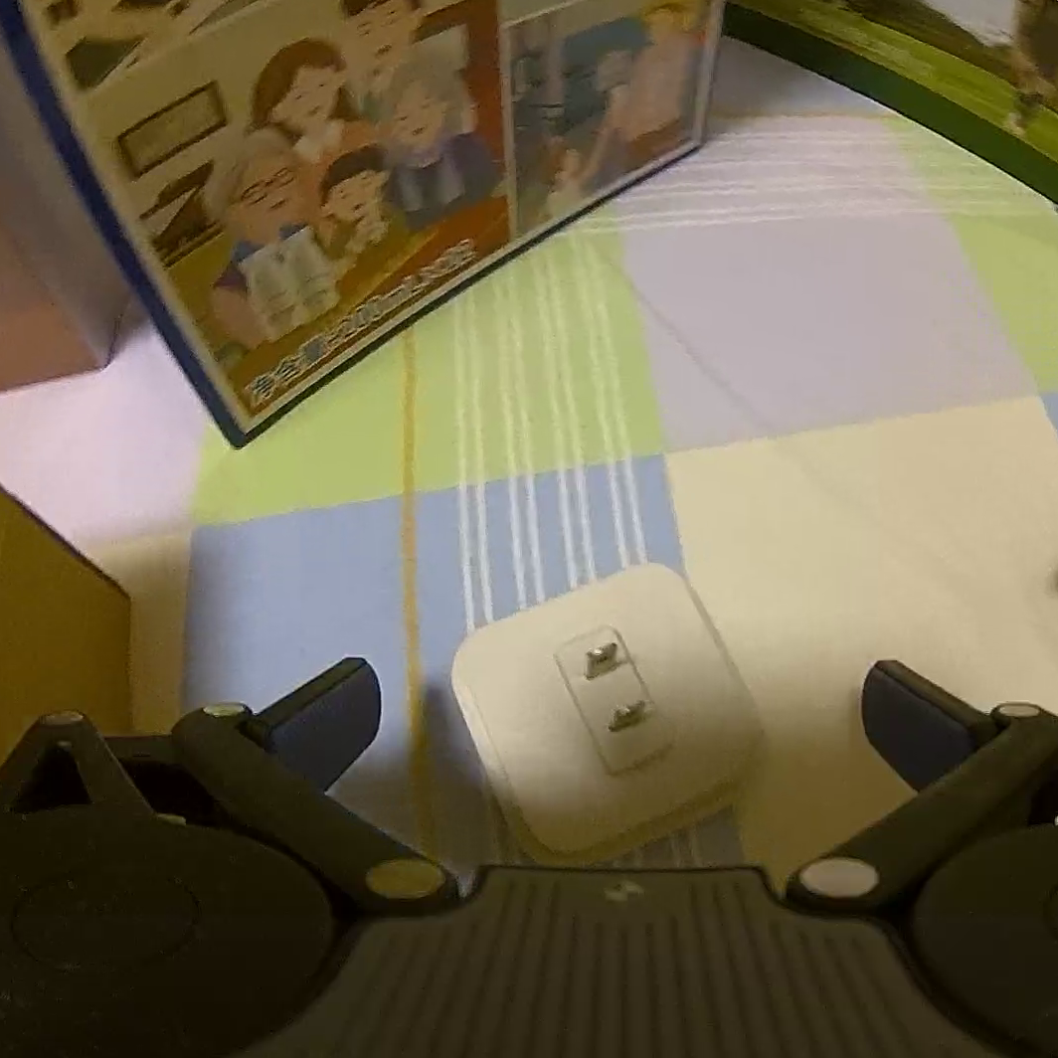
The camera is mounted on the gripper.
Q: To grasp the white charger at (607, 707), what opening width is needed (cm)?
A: 6.0
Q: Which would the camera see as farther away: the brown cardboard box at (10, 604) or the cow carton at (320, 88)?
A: cow carton
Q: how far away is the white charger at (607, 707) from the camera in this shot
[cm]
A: 15.3
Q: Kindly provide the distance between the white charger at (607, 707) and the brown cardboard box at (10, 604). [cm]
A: 13.9
